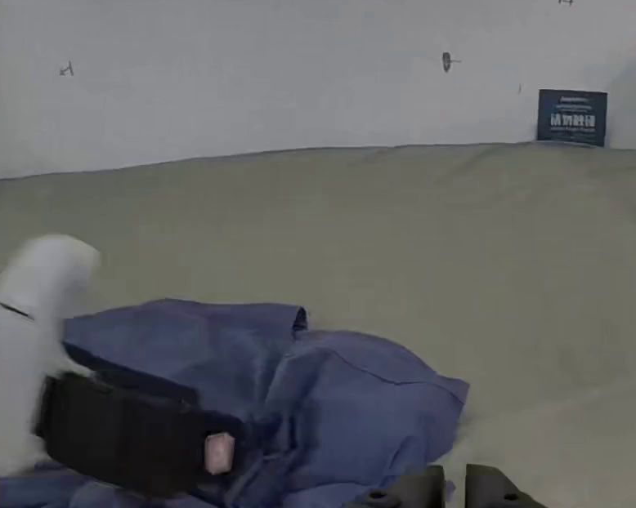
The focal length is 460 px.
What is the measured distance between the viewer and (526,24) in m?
0.881

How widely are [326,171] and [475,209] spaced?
0.328 m

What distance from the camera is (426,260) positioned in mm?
538

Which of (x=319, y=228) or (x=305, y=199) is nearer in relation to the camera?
(x=319, y=228)

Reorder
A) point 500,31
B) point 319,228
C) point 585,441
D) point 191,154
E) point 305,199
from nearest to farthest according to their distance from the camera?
point 585,441, point 319,228, point 305,199, point 500,31, point 191,154

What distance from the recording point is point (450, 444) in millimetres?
302

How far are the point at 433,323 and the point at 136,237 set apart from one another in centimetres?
49.3

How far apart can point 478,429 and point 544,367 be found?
92 mm

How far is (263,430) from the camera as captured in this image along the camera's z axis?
31.2 centimetres

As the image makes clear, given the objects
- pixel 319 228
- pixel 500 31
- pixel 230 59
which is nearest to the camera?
pixel 319 228

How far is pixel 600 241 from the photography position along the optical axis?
51.5cm

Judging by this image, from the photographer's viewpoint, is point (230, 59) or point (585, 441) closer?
point (585, 441)

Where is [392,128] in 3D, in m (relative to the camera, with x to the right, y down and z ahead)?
(0.166, -0.293, 1.051)

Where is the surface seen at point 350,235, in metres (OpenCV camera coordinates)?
(0.043, -0.025, 0.622)

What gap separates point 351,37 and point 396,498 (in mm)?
1030

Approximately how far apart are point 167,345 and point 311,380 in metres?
0.179

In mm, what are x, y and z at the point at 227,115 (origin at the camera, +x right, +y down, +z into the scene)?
(-228, -327, 1094)

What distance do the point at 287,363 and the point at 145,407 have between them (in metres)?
0.140

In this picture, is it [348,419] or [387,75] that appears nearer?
[348,419]

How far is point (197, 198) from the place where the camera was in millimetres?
833

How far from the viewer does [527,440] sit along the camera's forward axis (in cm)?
29.7

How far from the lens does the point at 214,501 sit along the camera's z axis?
0.270 metres

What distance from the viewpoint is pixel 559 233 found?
55.0 cm
